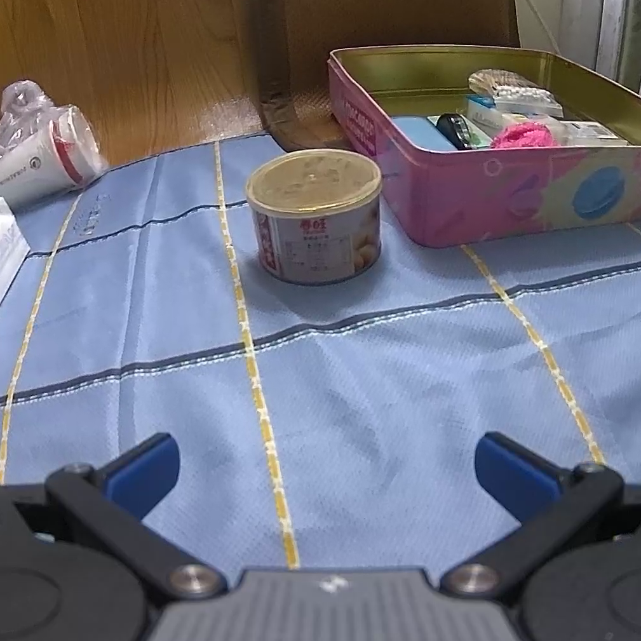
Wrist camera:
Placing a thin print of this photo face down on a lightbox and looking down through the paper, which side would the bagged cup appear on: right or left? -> right
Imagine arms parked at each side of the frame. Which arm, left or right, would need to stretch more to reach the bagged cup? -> right
